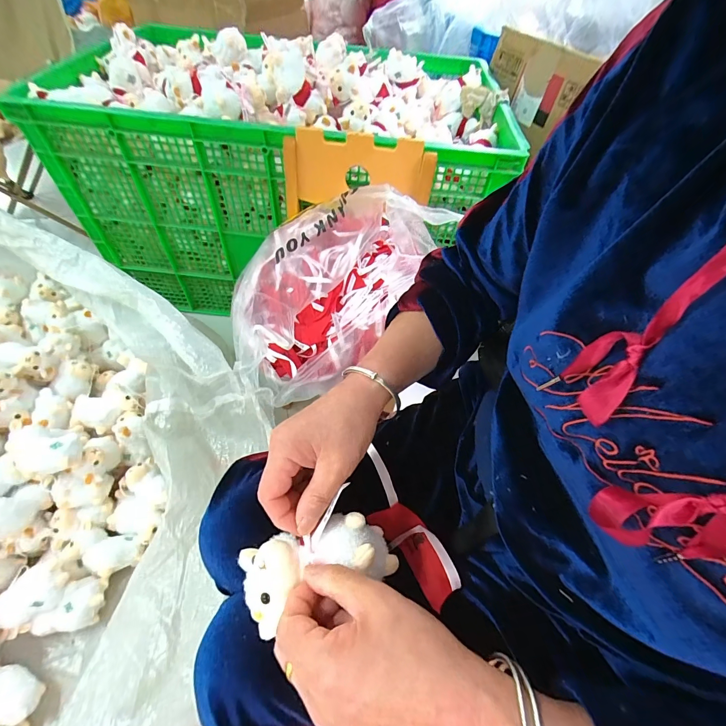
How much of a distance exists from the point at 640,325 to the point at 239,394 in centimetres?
56.0

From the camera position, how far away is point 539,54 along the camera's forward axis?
35.02 inches

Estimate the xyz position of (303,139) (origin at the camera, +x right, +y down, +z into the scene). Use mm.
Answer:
(-107, -401, 632)

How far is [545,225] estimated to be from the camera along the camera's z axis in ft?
0.882

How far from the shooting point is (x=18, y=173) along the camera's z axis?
120.4 cm

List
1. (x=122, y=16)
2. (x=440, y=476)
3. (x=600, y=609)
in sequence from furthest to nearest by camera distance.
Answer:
1. (x=122, y=16)
2. (x=440, y=476)
3. (x=600, y=609)

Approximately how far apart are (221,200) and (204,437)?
0.524m

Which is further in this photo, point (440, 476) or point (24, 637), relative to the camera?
point (24, 637)

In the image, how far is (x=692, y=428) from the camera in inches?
7.16

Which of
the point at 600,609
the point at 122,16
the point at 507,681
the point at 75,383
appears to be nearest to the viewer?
the point at 507,681

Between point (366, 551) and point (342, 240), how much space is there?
0.566 metres

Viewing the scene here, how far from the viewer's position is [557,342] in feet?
0.846

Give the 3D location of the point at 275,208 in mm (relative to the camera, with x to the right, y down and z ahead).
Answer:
(-198, -351, 798)

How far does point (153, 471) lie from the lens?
0.694 meters

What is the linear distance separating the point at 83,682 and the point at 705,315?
0.845m

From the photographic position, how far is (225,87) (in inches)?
25.37

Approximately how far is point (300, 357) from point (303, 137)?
394mm

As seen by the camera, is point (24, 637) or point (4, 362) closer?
point (24, 637)

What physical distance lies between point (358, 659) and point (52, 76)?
1.201 metres

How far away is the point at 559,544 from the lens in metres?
0.277

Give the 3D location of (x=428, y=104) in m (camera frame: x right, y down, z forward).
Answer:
(0.180, -0.711, 0.966)

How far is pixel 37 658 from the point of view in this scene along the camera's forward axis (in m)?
0.586

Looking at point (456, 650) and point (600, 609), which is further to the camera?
point (600, 609)
